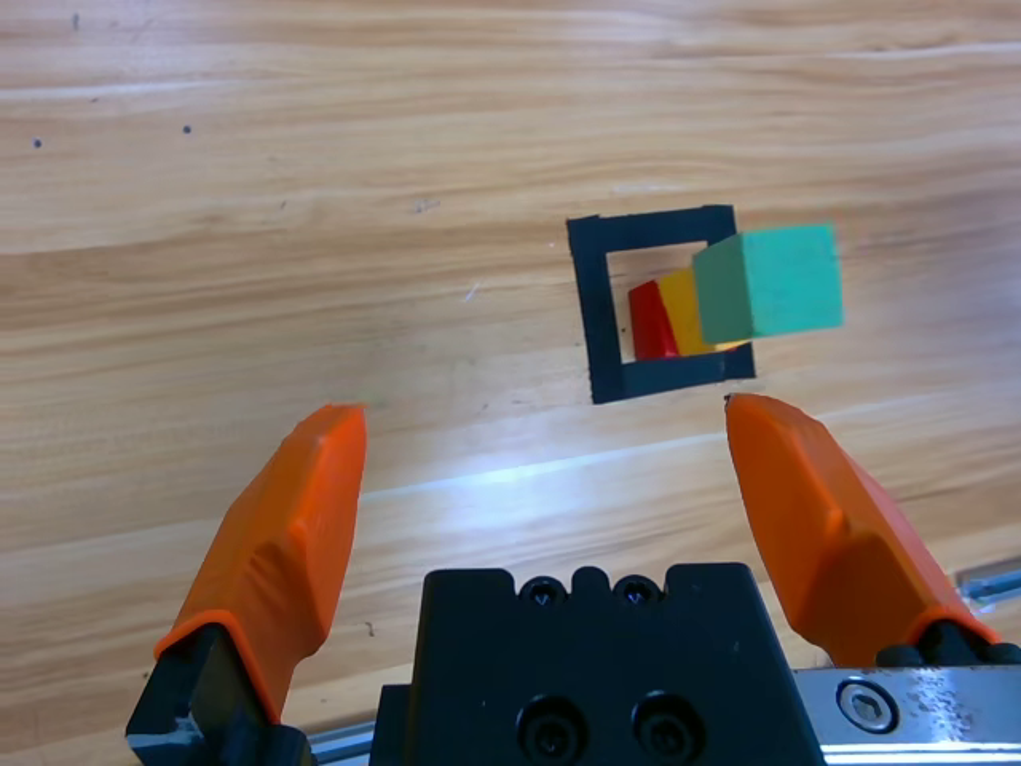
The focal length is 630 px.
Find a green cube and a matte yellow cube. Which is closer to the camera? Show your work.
Green cube: at (768, 283), depth ~ 23.6 cm
Matte yellow cube: at (678, 291), depth ~ 29.6 cm
Depths: 23.6 < 29.6
Closer: green cube
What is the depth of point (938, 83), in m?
0.40
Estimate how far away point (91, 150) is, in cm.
30.2
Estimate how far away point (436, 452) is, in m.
0.33
